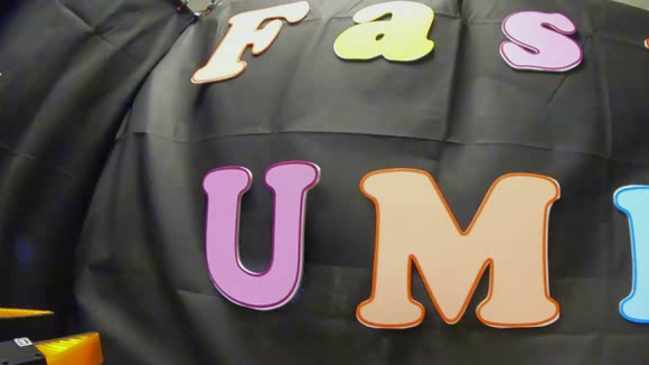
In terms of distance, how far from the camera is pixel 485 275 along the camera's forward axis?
0.563 metres

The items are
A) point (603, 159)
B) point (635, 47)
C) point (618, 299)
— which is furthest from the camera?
point (635, 47)

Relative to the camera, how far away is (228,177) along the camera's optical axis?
0.746 m

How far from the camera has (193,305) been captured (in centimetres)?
71.6

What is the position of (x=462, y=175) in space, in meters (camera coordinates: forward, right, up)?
(0.640, 0.256, 0.019)

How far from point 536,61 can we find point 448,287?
25.02 inches

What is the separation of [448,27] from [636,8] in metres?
0.639

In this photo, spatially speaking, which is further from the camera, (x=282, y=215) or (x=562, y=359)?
(x=282, y=215)

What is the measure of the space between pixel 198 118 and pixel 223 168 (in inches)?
6.50

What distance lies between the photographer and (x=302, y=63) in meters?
0.816

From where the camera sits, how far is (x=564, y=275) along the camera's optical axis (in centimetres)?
50.3

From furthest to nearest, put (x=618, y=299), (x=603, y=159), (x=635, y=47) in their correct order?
(x=635, y=47), (x=603, y=159), (x=618, y=299)

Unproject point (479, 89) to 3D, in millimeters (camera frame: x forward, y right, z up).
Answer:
(719, 317, 245)

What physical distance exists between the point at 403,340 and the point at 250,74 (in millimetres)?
730

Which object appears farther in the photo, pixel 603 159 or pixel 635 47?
pixel 635 47

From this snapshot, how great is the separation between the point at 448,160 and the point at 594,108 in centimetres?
36.8

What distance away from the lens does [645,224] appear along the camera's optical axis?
1.535ft

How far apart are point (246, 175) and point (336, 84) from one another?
0.289 m

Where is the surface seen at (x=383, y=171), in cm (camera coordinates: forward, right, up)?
(68.8, 11.2, 2.3)

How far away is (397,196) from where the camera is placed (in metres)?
0.658

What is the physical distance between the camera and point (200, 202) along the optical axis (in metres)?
0.753

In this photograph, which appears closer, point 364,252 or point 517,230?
point 517,230

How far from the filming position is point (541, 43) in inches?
28.97
